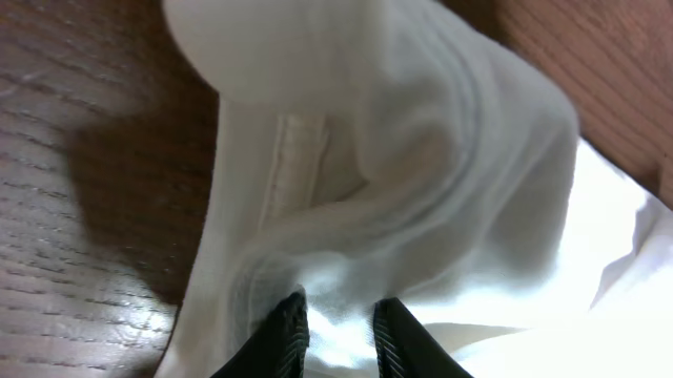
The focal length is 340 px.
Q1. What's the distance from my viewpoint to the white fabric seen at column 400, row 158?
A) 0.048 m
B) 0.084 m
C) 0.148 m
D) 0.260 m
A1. B

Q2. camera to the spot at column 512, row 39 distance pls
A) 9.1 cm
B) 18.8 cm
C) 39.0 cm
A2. A

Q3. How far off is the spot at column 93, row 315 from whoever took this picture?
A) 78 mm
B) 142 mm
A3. A

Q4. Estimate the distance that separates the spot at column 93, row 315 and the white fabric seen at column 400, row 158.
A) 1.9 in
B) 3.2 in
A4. B

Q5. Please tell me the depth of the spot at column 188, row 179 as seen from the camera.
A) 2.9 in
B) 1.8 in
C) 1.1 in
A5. A

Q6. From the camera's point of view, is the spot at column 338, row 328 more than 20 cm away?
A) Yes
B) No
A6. B

